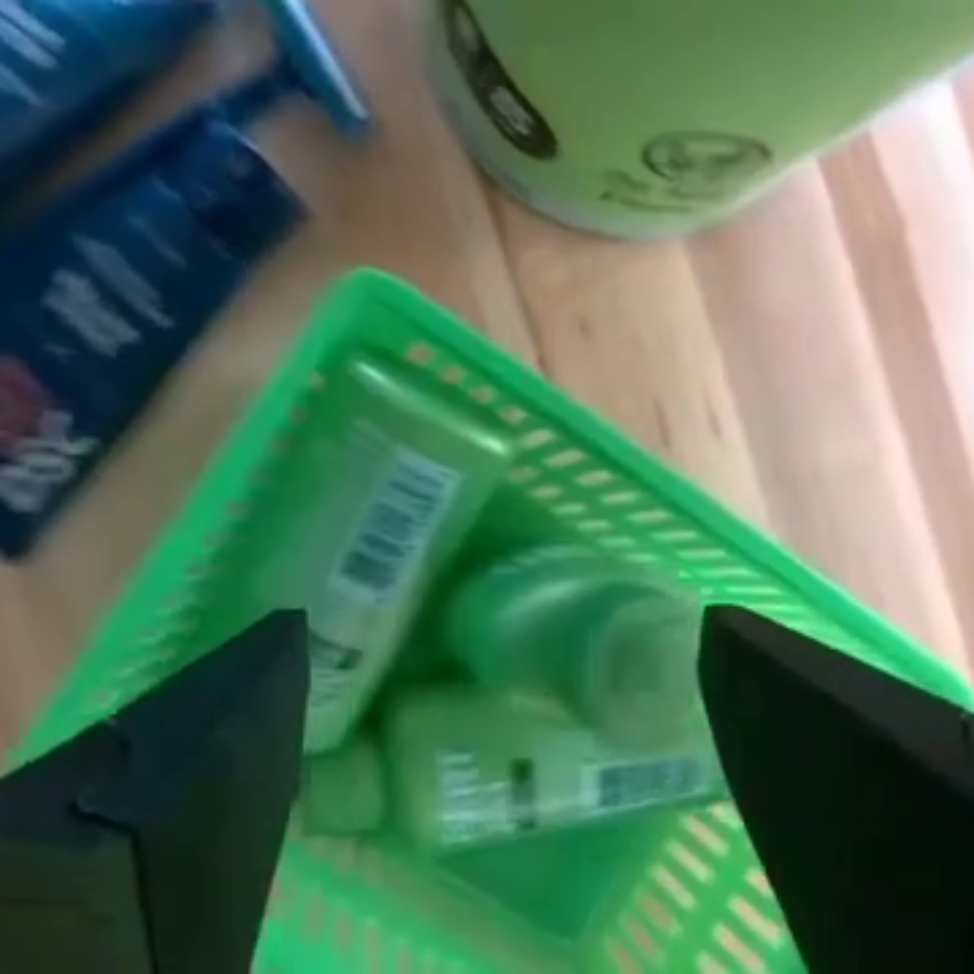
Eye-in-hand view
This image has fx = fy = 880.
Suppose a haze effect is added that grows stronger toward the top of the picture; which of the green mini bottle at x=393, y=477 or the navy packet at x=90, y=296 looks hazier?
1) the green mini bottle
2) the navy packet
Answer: 2) the navy packet
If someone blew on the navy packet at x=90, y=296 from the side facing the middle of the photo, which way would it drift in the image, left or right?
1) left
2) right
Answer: 1) left
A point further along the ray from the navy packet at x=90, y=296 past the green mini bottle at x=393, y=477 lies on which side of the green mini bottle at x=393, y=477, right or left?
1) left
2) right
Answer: 2) right
